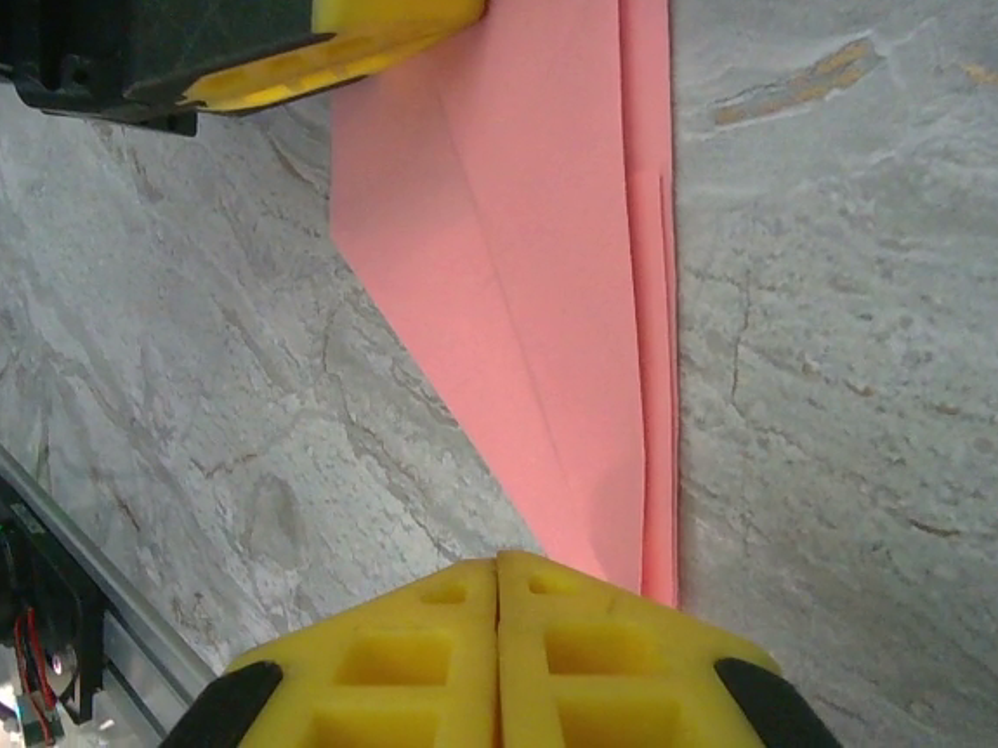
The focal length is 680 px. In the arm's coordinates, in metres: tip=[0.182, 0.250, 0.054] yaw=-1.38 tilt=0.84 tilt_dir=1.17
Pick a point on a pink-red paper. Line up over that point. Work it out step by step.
Pink-red paper: at (502, 226)
Where the gripper would land: (645, 524)
Gap right in the picture ≈ -0.032 m
Gap up in the picture ≈ 0.057 m
Picture right, in the arm's axes = (cos(yaw), sin(yaw)) = (cos(-1.38), sin(-1.38)) = (0.190, -0.982)
Picture up, in the arm's axes = (-sin(yaw), cos(yaw)) = (0.982, 0.190)
Move = gap right * picture right + gap up * picture up = -0.032 * (0.190, -0.982) + 0.057 * (0.982, 0.190) = (0.050, 0.042) m
New position = tip + move = (0.182, 0.250) + (0.050, 0.042) = (0.232, 0.292) m
Distance to move = sqrt(0.050^2 + 0.042^2) = 0.065 m
Lined up before the move (within 0.02 m)? 0.065 >= 0.02, so no
